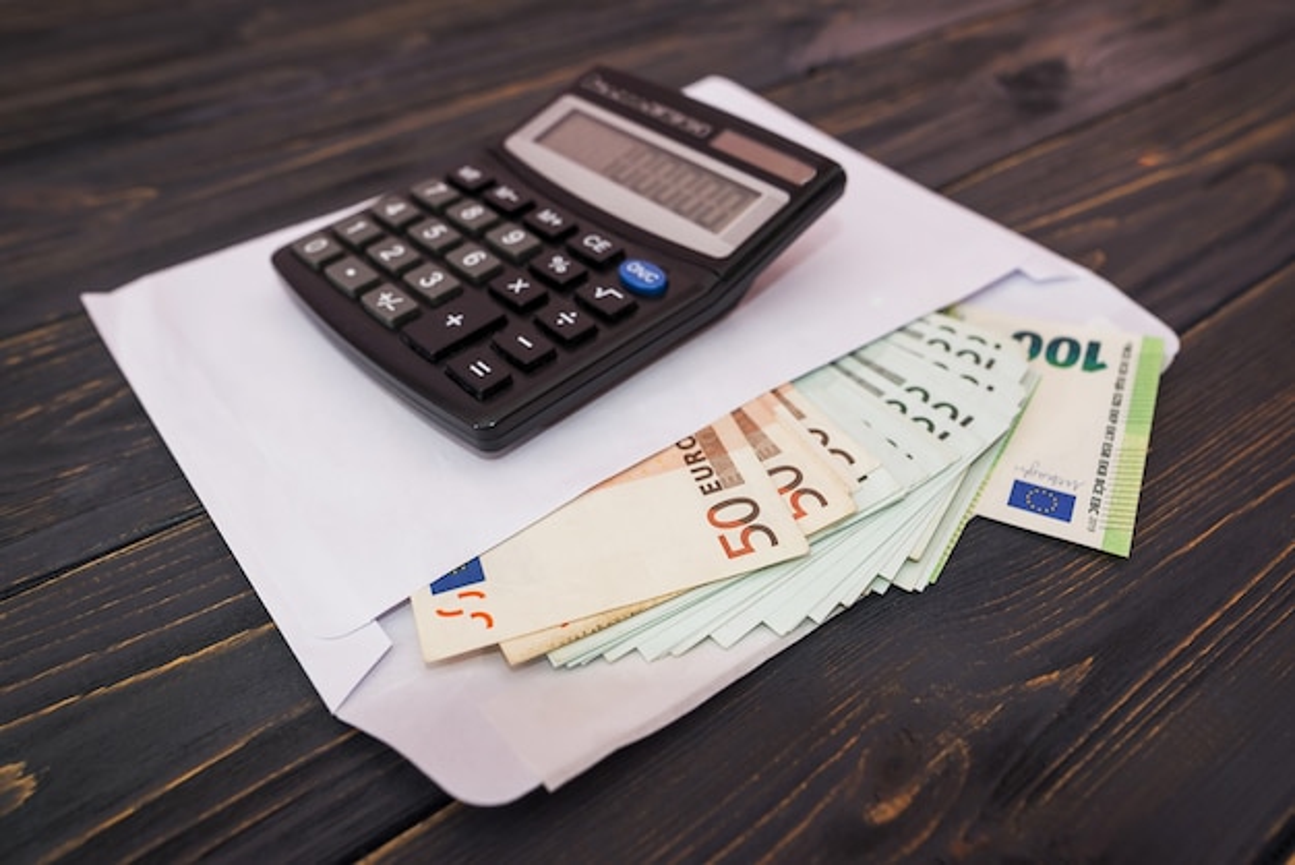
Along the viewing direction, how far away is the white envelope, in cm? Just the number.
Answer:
36.3
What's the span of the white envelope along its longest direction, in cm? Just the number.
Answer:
21.5
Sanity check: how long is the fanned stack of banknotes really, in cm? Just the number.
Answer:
18.2
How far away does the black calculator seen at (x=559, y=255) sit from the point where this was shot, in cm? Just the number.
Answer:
39.7
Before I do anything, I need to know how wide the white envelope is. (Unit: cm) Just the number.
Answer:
14.5
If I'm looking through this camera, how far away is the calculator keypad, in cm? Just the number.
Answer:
39.0
